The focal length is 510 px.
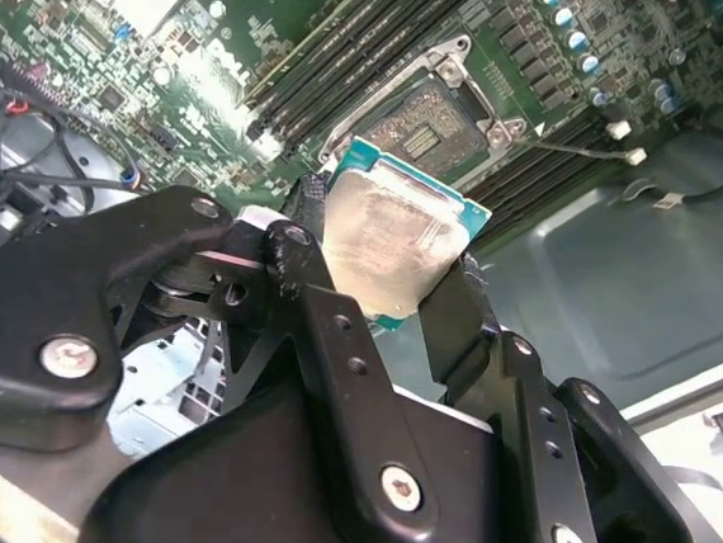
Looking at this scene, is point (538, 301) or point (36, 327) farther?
point (538, 301)

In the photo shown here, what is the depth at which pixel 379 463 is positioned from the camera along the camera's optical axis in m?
0.063

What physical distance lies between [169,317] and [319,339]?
0.119 ft

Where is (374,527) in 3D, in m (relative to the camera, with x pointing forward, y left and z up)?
(0.057, -0.002, -0.029)

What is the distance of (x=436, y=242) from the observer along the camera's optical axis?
14.4 cm

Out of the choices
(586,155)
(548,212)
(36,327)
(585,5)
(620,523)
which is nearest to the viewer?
(36,327)

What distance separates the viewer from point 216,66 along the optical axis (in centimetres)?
26.3

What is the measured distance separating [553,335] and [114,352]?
0.763 ft

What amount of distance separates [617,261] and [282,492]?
0.248 metres

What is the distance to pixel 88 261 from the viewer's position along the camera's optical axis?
0.074 m

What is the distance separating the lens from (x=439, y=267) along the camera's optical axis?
0.486 feet

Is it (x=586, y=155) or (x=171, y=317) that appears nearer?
(x=171, y=317)

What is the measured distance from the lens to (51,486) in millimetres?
54

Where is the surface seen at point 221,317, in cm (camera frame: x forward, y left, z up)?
(10.5, 2.9, -1.0)

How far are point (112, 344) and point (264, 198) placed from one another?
251 millimetres

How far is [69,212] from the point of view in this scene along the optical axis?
0.324m

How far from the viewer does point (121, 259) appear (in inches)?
3.08

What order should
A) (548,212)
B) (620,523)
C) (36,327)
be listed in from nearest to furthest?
1. (36,327)
2. (620,523)
3. (548,212)

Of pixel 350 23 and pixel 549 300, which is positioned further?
pixel 549 300

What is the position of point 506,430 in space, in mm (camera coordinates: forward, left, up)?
(91, -26, -29)

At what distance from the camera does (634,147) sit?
0.276 meters

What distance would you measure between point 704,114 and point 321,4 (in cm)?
21.5
